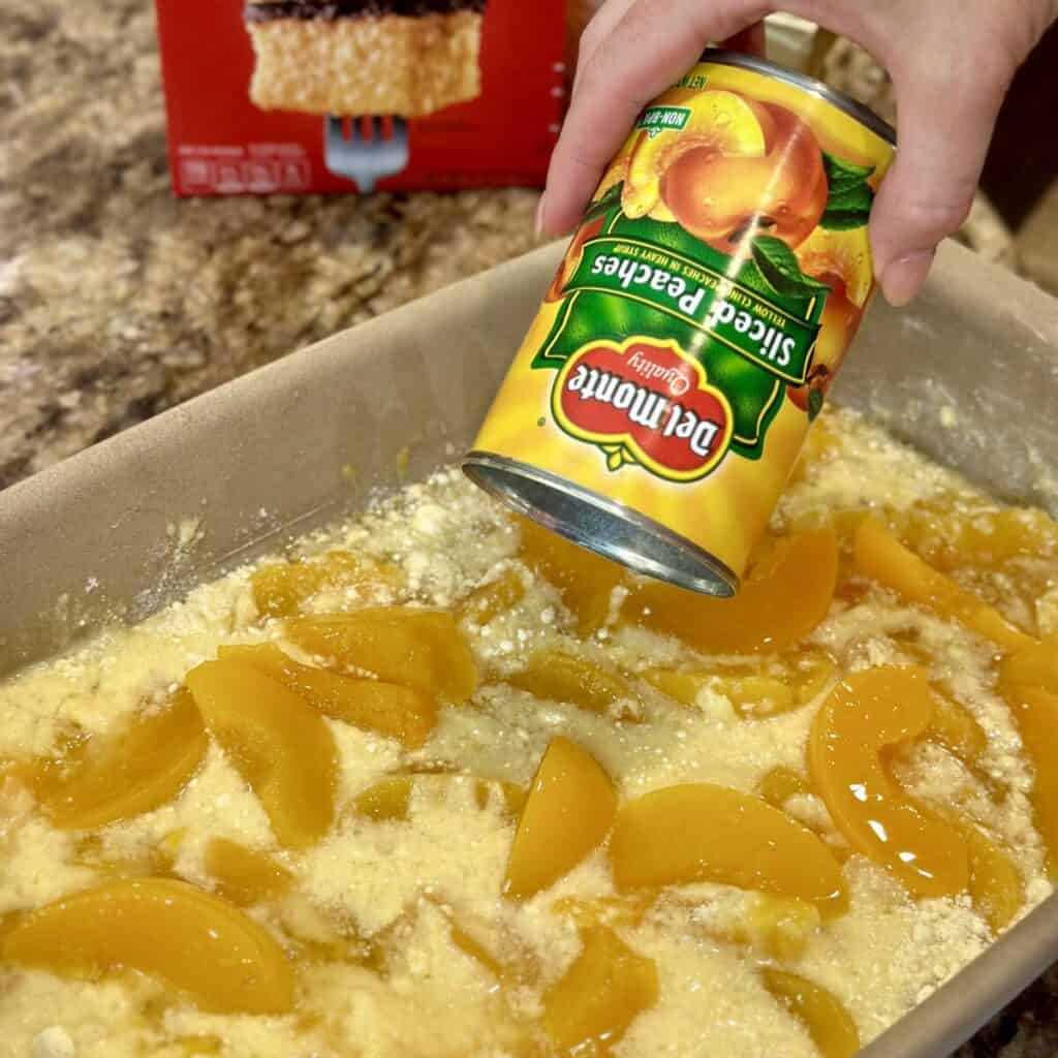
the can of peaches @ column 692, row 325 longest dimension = 4 inches
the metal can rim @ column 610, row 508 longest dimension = 3 inches
